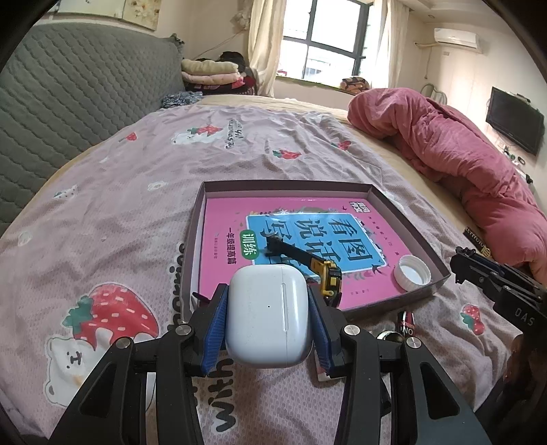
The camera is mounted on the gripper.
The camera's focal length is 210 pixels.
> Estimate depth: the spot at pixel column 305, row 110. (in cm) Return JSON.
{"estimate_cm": 111.1}
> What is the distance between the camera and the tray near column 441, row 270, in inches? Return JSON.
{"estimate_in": 8.2}
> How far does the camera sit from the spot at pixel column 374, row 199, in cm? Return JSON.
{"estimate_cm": 35.1}
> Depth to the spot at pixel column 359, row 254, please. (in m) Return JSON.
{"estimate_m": 0.255}
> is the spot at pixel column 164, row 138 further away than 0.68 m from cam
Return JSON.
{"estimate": false}
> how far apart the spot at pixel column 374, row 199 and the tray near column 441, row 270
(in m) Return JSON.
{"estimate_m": 0.186}
